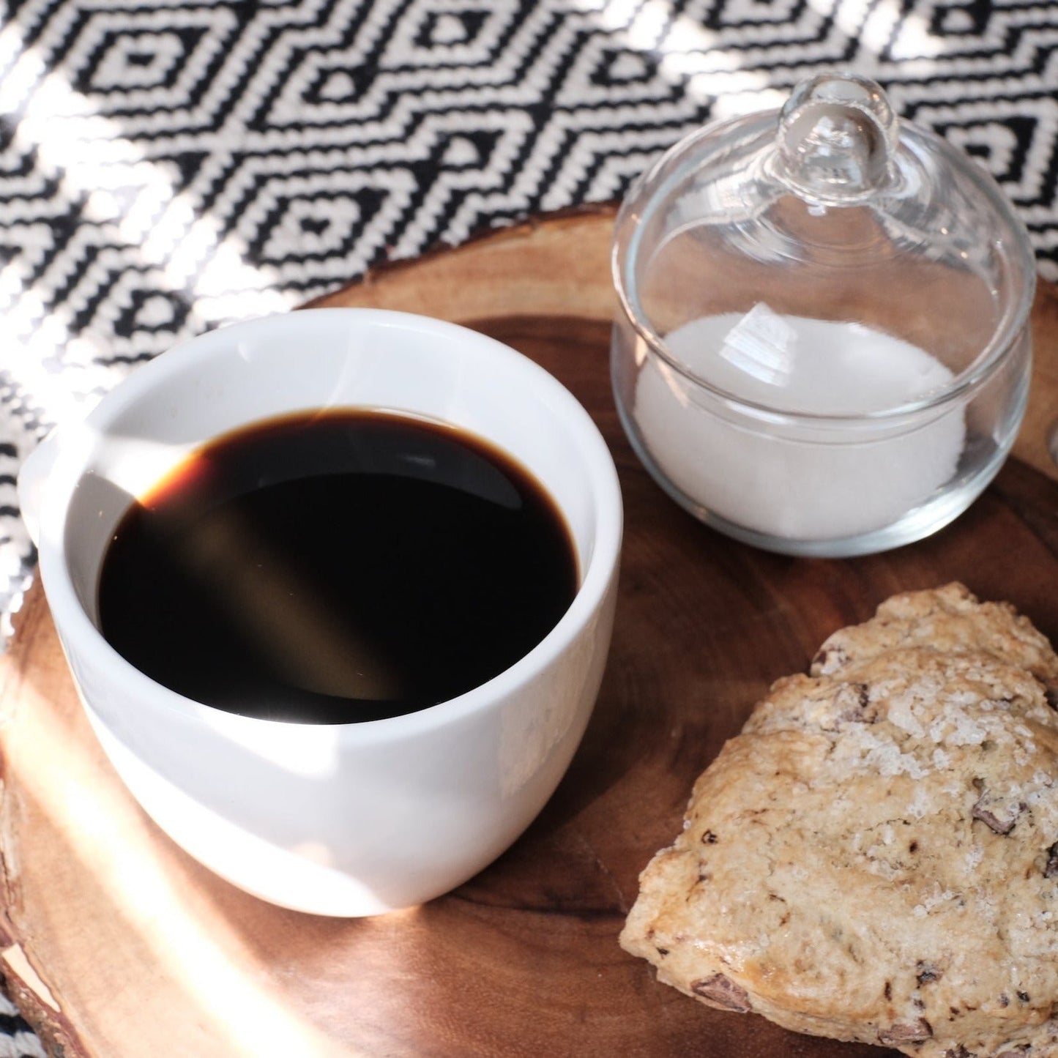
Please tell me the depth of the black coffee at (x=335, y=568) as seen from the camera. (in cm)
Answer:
Approximately 34.3 centimeters.
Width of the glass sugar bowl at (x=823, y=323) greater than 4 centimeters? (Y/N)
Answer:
Y
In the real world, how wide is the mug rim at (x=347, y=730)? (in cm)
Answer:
Maybe 8.7 centimeters.
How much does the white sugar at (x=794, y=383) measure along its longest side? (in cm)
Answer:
5.9 centimeters.
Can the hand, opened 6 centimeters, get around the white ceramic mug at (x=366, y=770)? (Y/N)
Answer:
N
